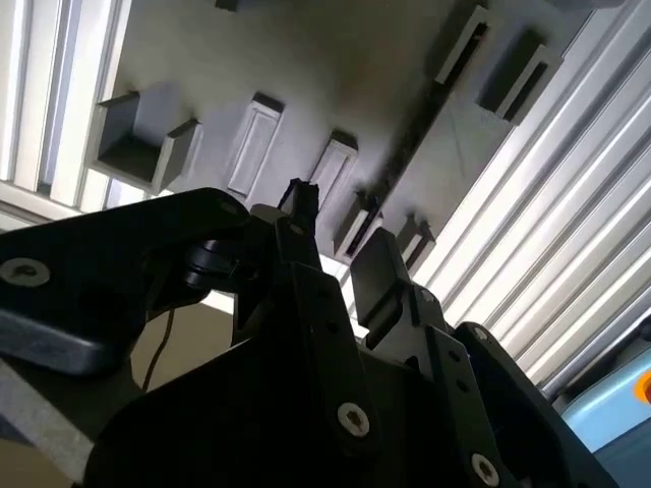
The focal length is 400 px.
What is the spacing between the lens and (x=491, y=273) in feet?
0.92

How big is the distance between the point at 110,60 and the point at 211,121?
0.06 meters

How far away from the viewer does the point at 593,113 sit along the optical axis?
0.750 feet

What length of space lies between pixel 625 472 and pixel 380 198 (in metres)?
0.33

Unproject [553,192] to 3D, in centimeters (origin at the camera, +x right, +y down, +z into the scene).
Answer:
(14.4, -3.2, 25.1)

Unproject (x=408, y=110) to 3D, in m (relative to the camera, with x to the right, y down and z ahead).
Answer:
(0.046, -0.073, 0.221)

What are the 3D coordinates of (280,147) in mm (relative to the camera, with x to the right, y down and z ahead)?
(-25, -54, 230)

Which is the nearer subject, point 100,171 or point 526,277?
point 100,171

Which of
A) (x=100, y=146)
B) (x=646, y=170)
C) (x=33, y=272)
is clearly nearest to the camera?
(x=33, y=272)

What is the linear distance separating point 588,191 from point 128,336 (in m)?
0.28

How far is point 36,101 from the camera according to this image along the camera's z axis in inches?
8.86

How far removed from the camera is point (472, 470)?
6.3 cm

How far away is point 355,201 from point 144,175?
11.7 centimetres

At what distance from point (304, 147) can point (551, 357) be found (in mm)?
256

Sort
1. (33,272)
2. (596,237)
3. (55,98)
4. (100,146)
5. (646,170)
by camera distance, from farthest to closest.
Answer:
1. (596,237)
2. (646,170)
3. (55,98)
4. (100,146)
5. (33,272)

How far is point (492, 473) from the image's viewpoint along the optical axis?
65 millimetres

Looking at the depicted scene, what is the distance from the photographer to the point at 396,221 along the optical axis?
0.25m

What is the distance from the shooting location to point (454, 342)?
0.314ft

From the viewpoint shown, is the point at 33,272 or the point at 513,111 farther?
the point at 513,111

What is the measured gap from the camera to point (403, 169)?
0.21 metres

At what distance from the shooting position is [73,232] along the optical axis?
0.08m

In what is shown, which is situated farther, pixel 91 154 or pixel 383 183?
pixel 383 183
